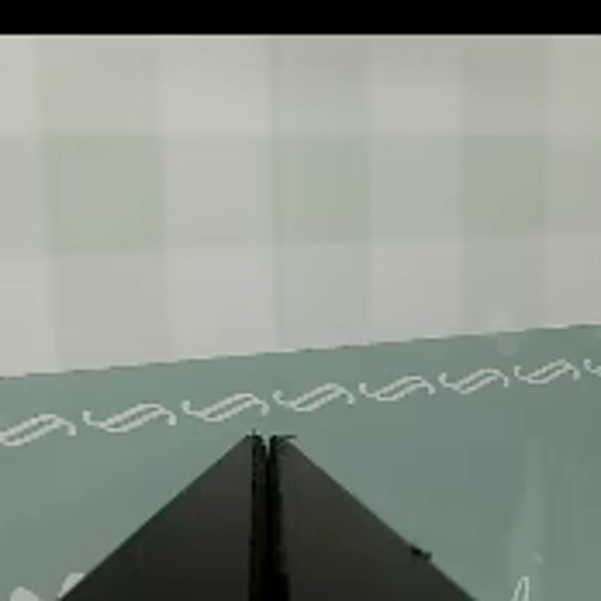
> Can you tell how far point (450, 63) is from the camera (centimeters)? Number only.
32
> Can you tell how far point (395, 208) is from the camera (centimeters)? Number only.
31
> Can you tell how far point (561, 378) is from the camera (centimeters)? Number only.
35
